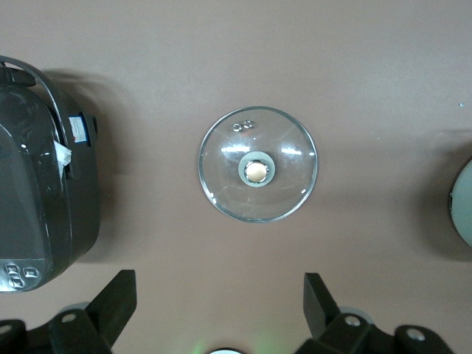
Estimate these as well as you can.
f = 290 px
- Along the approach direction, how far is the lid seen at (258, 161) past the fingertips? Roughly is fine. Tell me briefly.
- 369 mm in the pointing direction.
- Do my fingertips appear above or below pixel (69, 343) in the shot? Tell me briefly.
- In the shot, the fingertips are above pixel (69, 343).
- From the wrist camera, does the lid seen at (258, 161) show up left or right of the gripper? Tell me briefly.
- Looks like right.
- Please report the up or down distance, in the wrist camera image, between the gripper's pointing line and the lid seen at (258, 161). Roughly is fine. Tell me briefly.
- Around 64 mm up, I think.
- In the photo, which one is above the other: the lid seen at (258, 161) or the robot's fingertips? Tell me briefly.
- The lid seen at (258, 161) appears above the robot's fingertips in the photo.
